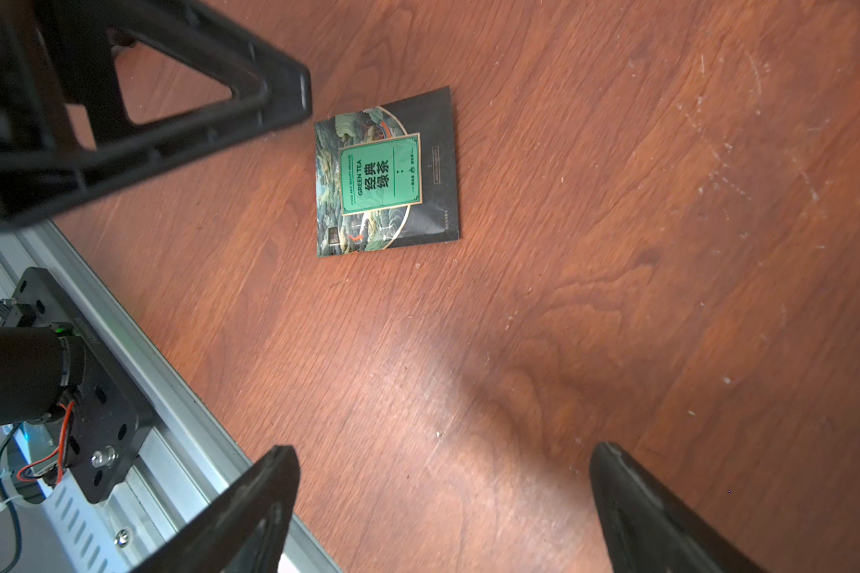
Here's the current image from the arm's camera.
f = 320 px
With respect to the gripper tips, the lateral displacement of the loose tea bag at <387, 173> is 4 cm to the left.
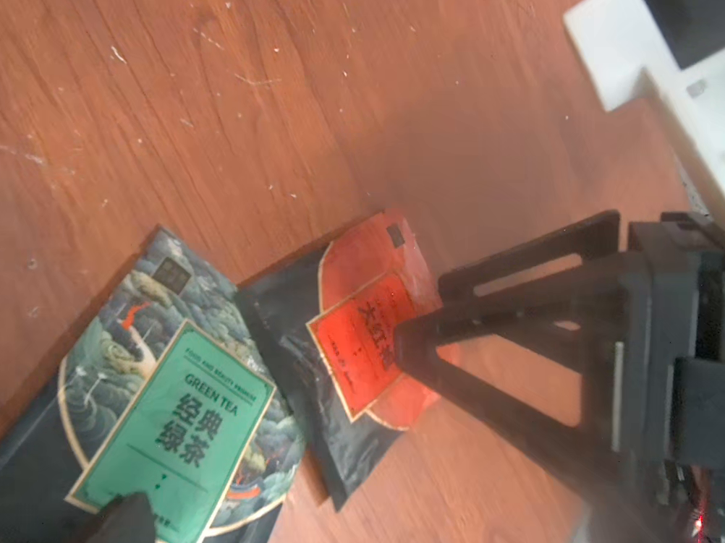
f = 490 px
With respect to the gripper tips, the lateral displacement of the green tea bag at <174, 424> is 6 cm to the left.
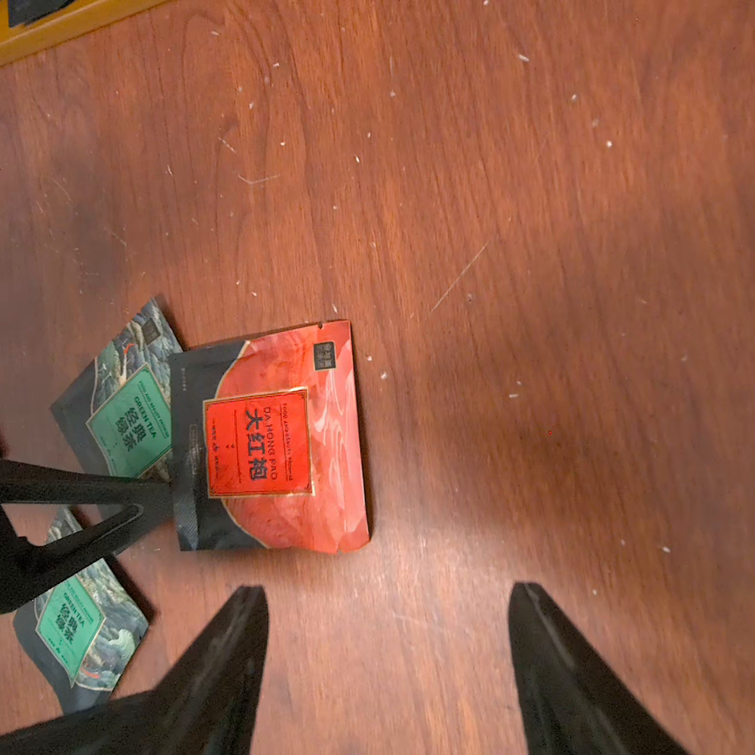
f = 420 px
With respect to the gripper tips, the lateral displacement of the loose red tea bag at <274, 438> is 5 cm to the left.
